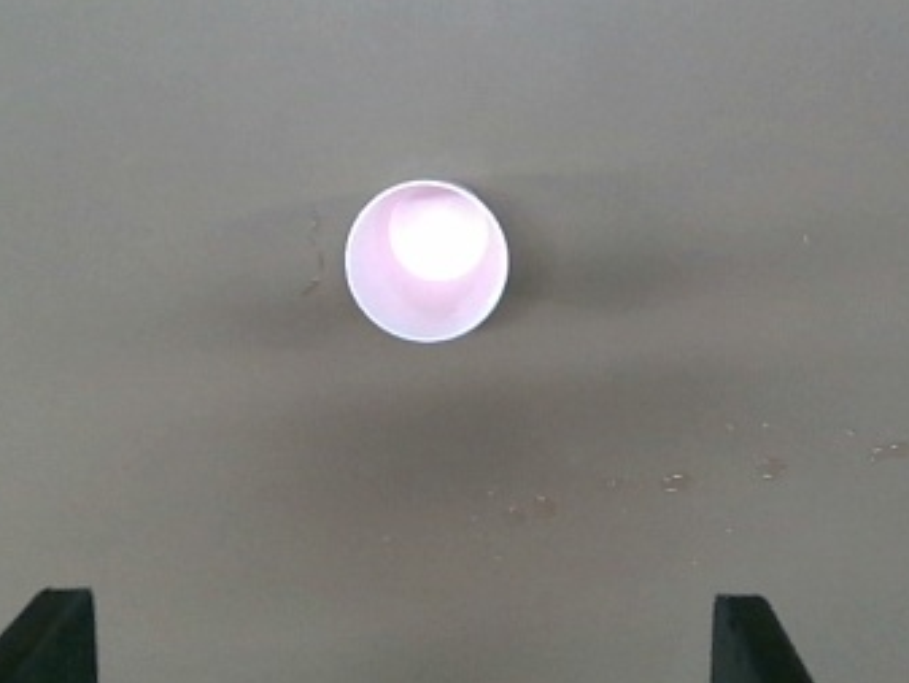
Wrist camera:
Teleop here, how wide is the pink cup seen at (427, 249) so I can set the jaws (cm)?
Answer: About 8.3 centimeters.
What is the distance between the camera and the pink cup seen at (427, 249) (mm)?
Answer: Approximately 559 millimeters.
